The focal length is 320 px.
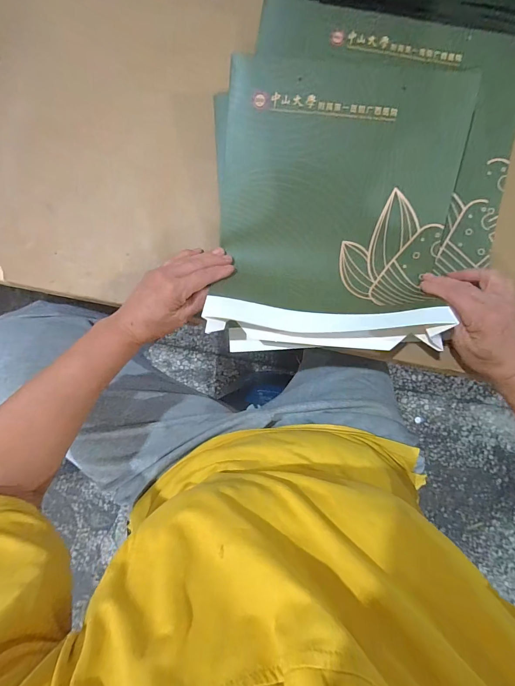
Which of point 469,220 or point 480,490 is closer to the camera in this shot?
point 469,220

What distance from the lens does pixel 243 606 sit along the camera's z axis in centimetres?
18.4

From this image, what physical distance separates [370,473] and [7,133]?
2.042 feet

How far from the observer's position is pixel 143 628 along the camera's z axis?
175 millimetres

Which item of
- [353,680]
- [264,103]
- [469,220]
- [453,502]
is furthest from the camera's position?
[453,502]

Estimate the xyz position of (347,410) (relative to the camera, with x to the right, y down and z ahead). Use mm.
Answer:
(132, 98, 470)

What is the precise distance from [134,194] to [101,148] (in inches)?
2.97

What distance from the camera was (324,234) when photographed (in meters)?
0.400

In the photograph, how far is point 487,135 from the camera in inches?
15.31

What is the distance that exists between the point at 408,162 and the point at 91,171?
15.68 inches

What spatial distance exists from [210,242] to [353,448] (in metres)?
0.319

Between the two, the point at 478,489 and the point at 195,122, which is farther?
the point at 478,489

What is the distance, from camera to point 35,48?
416mm

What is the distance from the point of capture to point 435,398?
3.590 ft

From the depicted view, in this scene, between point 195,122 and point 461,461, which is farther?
point 461,461

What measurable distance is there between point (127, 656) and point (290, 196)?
1.374 feet

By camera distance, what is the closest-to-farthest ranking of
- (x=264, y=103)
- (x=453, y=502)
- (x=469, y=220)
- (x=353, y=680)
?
(x=353, y=680) → (x=264, y=103) → (x=469, y=220) → (x=453, y=502)

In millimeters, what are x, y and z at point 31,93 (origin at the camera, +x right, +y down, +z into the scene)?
(-296, -327, 421)

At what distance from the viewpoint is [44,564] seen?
227 millimetres

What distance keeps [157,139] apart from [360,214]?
0.931ft

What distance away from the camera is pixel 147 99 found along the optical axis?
0.420m

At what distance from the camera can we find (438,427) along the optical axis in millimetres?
1100

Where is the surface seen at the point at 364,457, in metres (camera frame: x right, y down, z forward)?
(0.127, 0.136, 0.383)
